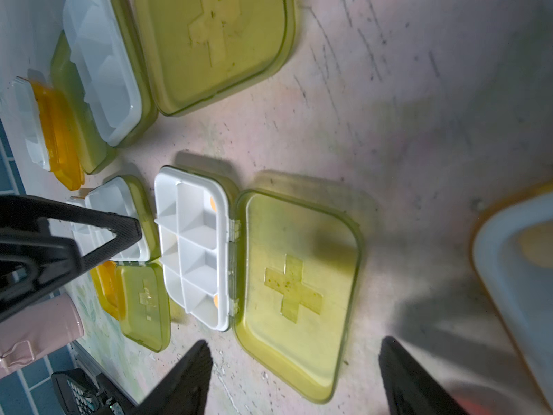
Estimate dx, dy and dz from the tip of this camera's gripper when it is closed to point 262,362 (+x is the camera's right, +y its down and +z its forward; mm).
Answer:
(-15, 44, 60)

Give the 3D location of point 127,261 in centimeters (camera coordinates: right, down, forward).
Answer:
(-14.0, 4.8, 22.6)

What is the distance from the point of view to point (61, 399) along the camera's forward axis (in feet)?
1.802

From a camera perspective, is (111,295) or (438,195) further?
(111,295)

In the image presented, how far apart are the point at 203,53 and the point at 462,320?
16.6 centimetres

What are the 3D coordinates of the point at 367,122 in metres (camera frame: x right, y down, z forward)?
(0.035, -0.030, 0.088)

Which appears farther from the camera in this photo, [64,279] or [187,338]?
[187,338]

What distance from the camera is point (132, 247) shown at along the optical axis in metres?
0.211

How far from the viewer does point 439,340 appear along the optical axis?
0.088 metres

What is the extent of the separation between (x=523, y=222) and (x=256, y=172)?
10.4cm

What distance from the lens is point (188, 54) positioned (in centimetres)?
13.6

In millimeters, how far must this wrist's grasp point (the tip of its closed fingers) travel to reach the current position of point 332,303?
32

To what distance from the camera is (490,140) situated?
0.225 feet

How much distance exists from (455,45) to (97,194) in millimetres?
256

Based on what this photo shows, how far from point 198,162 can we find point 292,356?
4.98 inches

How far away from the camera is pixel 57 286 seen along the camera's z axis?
0.105 m

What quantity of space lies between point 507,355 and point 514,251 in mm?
37

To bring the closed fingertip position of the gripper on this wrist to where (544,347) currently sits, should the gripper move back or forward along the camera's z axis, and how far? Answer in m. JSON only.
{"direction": "back", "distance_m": 0.034}

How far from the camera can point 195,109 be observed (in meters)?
0.144

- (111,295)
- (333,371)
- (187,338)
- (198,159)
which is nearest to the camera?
(333,371)

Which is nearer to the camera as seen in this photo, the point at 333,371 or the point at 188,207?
the point at 333,371

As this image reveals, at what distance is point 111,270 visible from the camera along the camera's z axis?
29.1 cm

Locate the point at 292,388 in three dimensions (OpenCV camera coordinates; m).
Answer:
(0.010, 0.105, 0.142)

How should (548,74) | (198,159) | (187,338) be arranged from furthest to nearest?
(187,338)
(198,159)
(548,74)

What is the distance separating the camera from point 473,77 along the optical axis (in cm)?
6.8

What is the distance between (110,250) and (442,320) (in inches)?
7.69

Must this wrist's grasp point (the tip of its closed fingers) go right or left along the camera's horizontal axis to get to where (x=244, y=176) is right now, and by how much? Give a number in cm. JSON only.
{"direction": "left", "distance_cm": 2.3}
